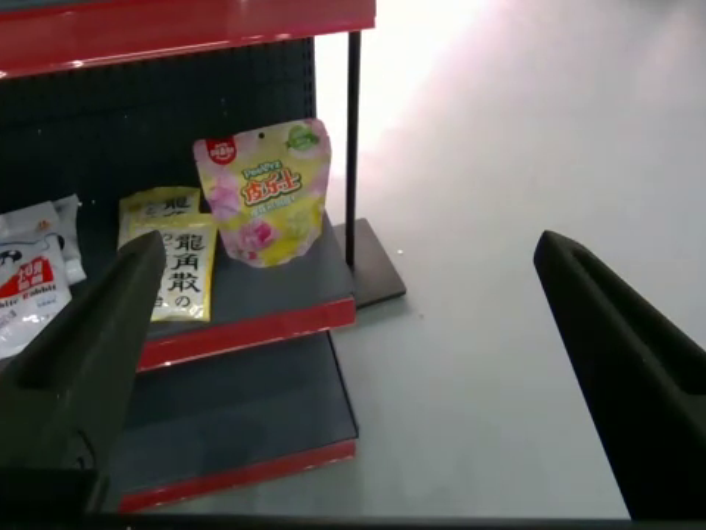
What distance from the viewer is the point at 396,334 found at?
121.2cm

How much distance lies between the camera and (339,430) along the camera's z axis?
97.5 centimetres

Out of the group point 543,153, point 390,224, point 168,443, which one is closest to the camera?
point 168,443

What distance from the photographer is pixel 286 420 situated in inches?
38.54

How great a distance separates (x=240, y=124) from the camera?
0.779 m

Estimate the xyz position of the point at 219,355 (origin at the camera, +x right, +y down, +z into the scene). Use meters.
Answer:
(-0.293, 0.202, 1.052)

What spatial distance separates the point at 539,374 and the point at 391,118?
1015 mm

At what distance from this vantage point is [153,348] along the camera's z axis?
62.6 cm

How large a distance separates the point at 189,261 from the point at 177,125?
8.93 inches

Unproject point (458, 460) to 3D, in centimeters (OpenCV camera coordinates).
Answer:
(21.9, 40.9, 103.2)

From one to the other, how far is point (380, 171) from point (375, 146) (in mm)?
121

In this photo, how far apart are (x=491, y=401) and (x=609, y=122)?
1.276 meters

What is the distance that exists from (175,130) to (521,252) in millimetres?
1032

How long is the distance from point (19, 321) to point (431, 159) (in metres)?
1.318

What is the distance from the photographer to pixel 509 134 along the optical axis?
5.756 ft

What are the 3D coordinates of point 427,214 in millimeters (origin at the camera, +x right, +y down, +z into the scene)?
(224, -151, 1488)

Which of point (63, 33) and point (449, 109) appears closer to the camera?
point (63, 33)

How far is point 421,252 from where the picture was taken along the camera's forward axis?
138.9 cm

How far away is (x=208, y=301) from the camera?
25.84 inches

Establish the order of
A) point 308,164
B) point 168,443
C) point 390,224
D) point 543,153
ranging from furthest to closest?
point 543,153, point 390,224, point 168,443, point 308,164

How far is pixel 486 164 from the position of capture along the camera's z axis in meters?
1.651

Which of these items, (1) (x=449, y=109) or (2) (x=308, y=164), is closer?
(2) (x=308, y=164)

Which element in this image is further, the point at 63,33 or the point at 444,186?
the point at 444,186
